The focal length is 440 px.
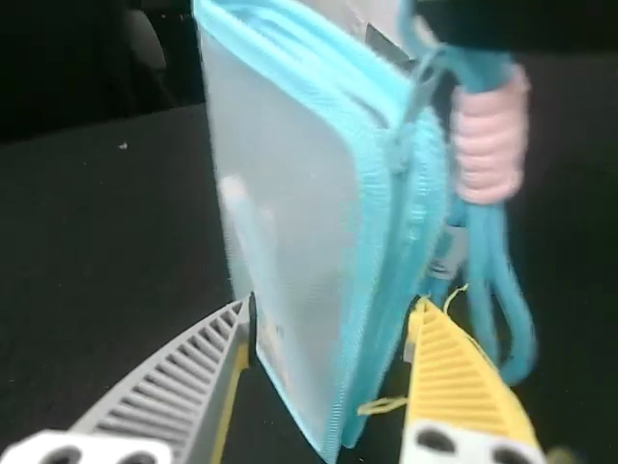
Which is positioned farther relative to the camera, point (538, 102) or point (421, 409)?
point (538, 102)

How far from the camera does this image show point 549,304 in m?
0.32

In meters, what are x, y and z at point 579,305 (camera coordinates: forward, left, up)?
(0.318, -0.203, -0.058)

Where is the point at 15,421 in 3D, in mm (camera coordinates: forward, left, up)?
(284, 183, -127)

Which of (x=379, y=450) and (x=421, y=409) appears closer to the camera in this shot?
(x=421, y=409)

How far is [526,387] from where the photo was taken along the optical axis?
0.924 feet

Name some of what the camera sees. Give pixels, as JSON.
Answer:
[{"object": "pouch", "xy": [290, 212]}, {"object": "pink tag", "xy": [489, 146]}]

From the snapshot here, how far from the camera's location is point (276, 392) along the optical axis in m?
0.29

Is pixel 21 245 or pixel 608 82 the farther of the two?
pixel 608 82

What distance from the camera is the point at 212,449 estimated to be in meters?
0.09

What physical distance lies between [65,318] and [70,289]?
0.087ft

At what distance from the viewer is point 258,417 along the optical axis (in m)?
0.28

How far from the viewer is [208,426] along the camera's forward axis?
0.09m

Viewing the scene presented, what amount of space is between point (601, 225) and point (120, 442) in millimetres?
409

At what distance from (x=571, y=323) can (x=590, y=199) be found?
138 mm

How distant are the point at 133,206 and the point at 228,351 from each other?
0.34 meters

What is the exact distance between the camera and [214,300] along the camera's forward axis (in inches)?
13.24

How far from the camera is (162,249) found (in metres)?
0.37
